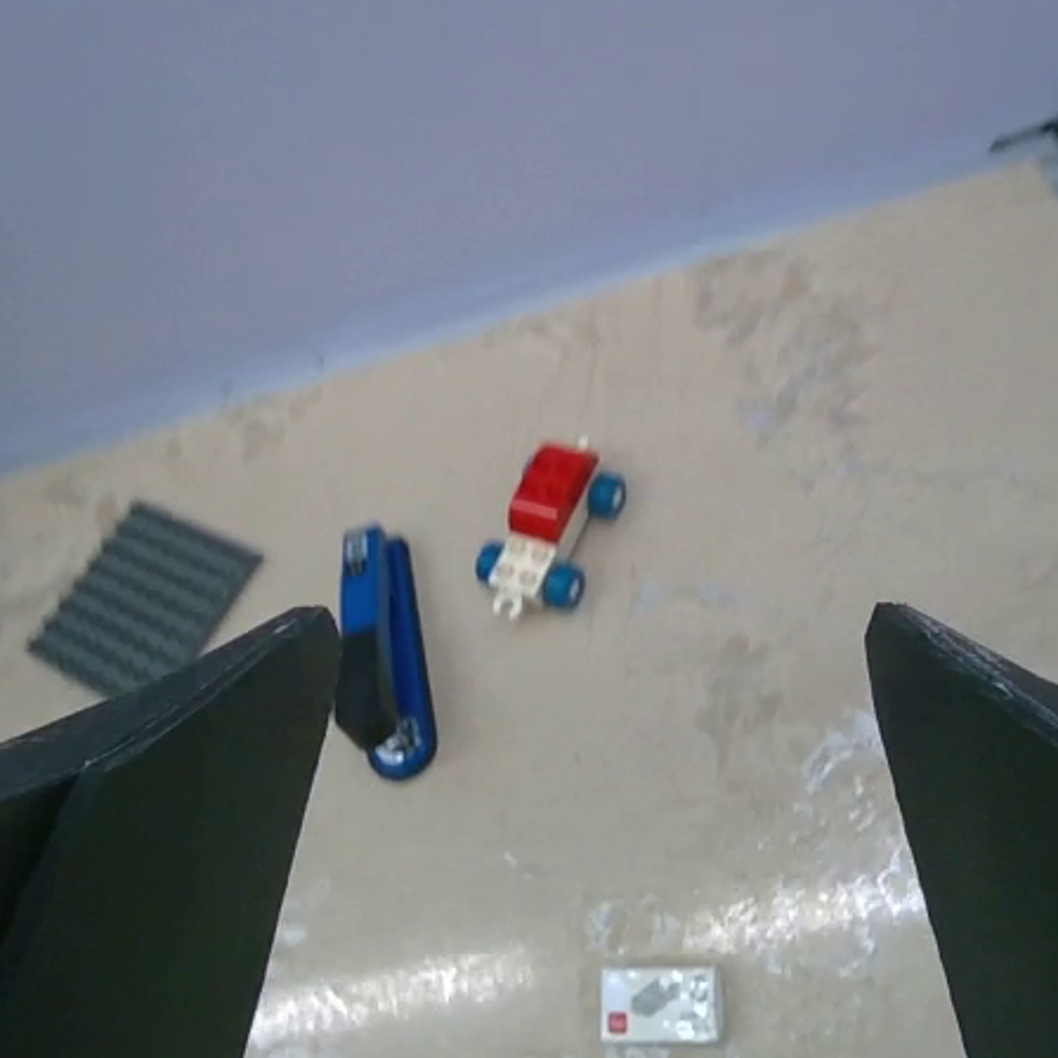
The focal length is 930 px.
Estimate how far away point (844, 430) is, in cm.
56.1
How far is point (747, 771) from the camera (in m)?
0.48
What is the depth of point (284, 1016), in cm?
47.4
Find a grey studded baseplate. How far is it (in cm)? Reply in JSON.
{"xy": [159, 584], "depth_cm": 62.7}
